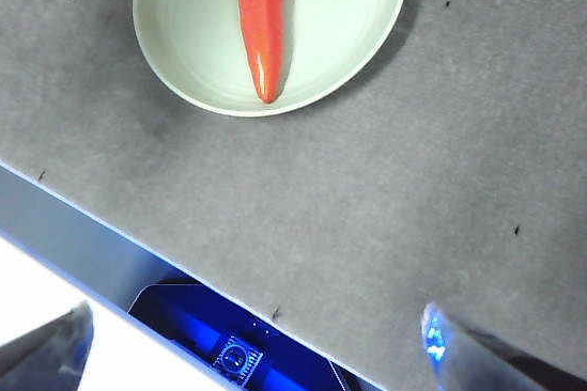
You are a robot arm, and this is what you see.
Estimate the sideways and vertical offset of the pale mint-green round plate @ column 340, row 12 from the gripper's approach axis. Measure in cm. Shift 5.8 centimeters to the right and 9.0 centimeters up.
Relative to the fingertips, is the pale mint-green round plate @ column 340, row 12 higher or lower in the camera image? In the camera image, the pale mint-green round plate @ column 340, row 12 appears higher than the fingertips.
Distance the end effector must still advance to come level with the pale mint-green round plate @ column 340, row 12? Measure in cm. 26.9 centimeters from the fingertips.
